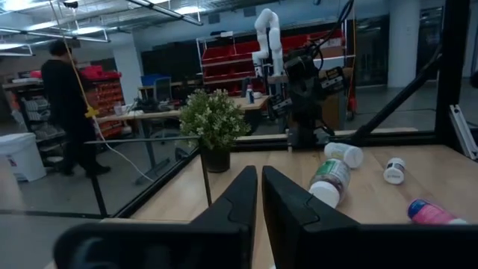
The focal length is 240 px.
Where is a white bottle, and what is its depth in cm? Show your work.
Pixel: (346, 152)
Opposite edges: (326, 146), (362, 161)
Size in pixels = √((362 − 326)² + (161 − 146)²) = 39 px
Physical size ≈ 9.8 cm
Depth = focal length × physical size ÷ size in pixels = 240 × 9.8 ÷ 39 = 60.3 cm
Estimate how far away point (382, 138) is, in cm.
71.1
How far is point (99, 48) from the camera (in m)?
4.625
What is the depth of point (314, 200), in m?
0.072
